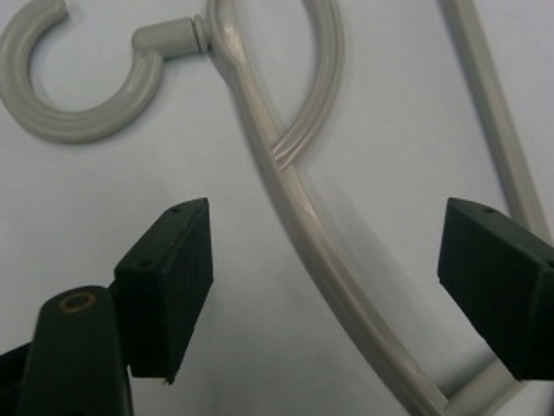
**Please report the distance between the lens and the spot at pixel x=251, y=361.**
13.4 centimeters

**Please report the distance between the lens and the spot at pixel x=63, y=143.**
15.1 centimeters

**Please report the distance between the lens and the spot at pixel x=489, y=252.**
7.7 centimeters

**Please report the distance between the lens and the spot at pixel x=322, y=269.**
13.7 centimeters

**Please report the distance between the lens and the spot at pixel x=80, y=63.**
15.6 centimeters

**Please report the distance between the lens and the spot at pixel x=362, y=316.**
13.3 centimeters

